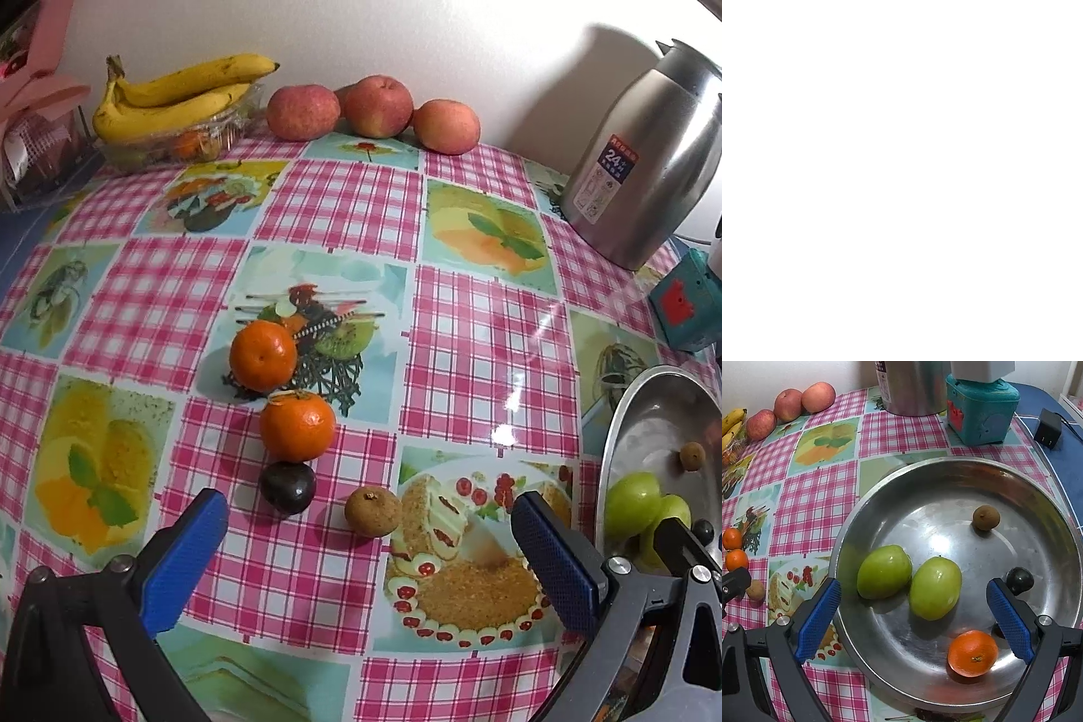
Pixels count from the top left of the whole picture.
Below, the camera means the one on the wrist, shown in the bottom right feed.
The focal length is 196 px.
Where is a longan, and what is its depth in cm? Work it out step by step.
Location: (985, 517)
Edge pixels: (986, 504), (986, 532)
Span in the image = 532 − 504 = 28 px
True span ≈ 2.6 cm
Distance = focal length × true span ÷ span in the image = 196 × 2.6 ÷ 28 = 18.2 cm
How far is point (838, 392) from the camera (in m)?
0.35
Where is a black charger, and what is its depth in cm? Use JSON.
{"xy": [1047, 429], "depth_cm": 21.2}
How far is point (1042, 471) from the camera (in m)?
0.21
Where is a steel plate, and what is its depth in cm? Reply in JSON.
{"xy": [1069, 549], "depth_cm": 14.2}
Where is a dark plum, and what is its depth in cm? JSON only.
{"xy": [1021, 577], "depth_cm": 14.4}
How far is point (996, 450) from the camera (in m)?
0.24
